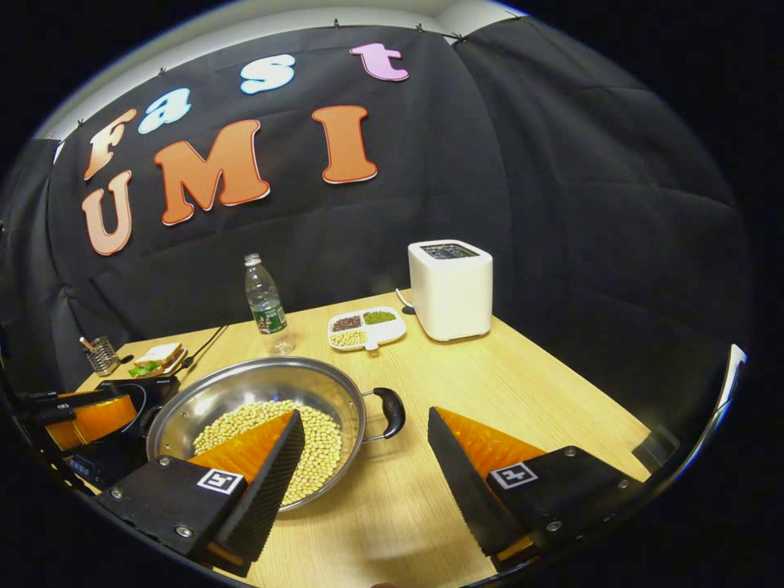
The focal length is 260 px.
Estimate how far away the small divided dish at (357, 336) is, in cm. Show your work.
Actual size ≈ 15.1 cm
Edges: (328, 336), (403, 323)
Apparent size = √((403 − 328)² + (336 − 323)²) = 76 px
Distance = focal length × actual size / apparent size = 260 × 15.1 / 76 = 51.7 cm
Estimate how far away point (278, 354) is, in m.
0.497
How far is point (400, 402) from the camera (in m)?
0.226
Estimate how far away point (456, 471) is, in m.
0.091
